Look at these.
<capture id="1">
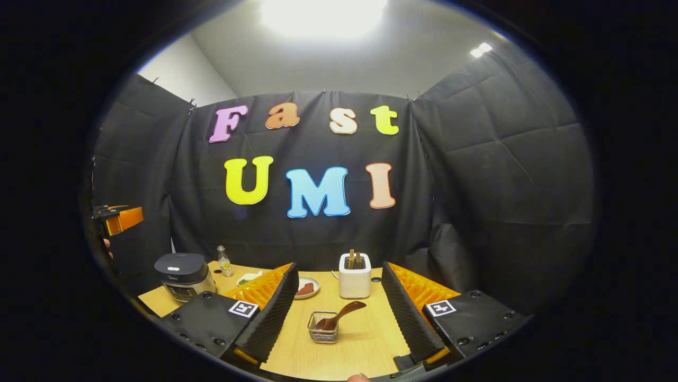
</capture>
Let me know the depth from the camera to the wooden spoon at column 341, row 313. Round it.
About 32 cm.
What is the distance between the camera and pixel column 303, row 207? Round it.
About 101 cm.
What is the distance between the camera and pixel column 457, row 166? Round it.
About 75 cm.
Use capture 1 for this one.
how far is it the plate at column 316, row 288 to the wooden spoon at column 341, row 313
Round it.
About 38 cm.
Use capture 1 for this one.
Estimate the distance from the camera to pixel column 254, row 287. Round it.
About 9 cm.
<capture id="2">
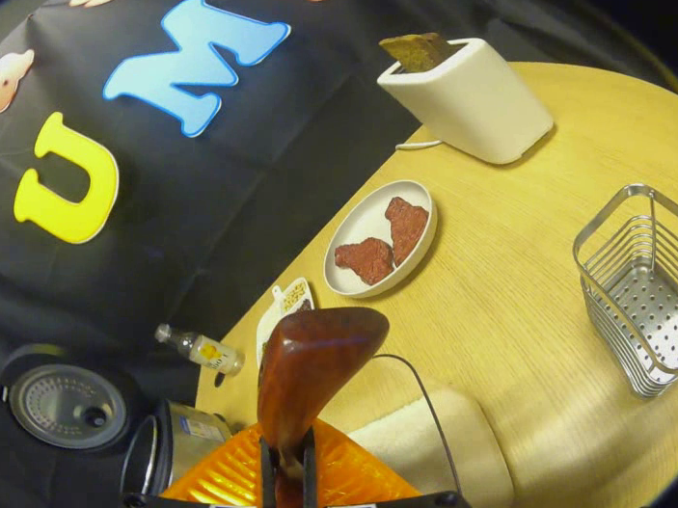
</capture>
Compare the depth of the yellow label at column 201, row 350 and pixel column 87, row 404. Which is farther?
The yellow label at column 201, row 350.
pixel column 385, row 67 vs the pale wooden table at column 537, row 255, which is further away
Pixel column 385, row 67.
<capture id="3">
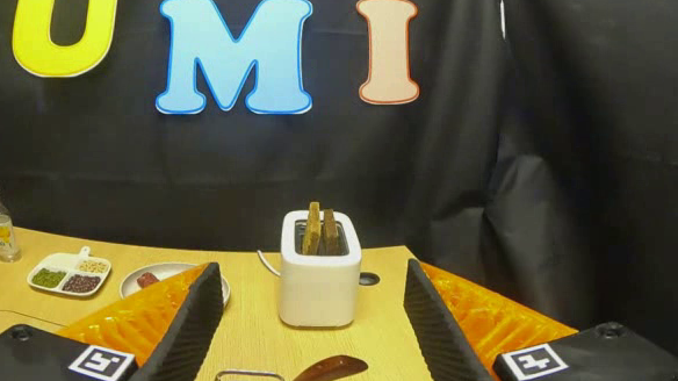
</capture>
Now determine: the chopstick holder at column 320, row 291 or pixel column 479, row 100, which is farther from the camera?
Pixel column 479, row 100.
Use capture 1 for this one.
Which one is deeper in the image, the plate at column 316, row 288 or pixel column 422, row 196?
Pixel column 422, row 196.
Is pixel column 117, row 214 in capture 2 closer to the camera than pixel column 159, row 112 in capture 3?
Yep.
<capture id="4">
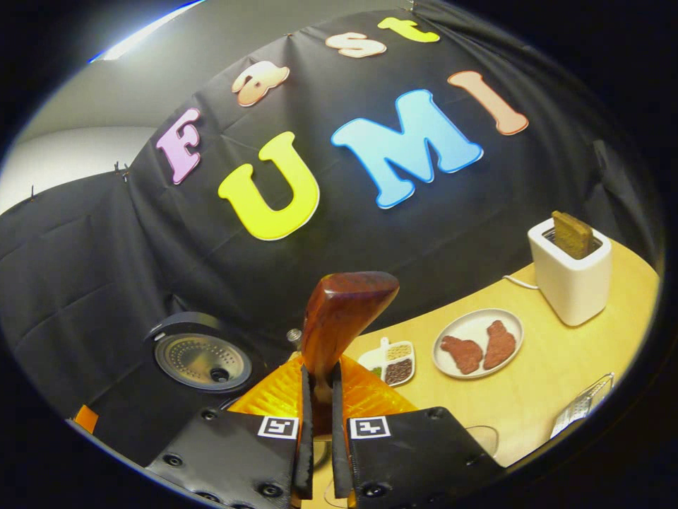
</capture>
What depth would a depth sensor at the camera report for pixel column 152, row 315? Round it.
About 70 cm.
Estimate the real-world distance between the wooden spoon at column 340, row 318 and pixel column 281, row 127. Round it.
About 76 cm.
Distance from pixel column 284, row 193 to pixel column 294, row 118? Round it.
About 30 cm.
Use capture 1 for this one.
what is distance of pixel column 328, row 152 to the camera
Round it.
About 105 cm.
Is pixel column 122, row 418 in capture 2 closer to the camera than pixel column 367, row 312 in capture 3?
Yep.
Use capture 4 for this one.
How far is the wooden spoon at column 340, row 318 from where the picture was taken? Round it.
About 8 cm.
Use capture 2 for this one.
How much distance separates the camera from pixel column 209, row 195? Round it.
About 66 cm.
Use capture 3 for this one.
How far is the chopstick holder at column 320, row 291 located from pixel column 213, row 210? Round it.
About 48 cm.
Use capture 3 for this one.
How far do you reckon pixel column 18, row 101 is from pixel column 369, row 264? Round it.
About 98 cm.
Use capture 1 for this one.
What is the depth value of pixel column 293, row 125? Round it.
About 104 cm.
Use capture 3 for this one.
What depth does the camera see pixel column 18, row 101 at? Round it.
About 64 cm.
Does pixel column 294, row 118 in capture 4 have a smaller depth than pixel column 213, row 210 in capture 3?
Yep.
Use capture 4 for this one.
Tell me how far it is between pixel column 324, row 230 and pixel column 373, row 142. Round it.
About 34 cm.
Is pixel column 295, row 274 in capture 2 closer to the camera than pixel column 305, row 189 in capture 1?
Yep.
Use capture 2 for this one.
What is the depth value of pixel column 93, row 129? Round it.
About 50 cm.
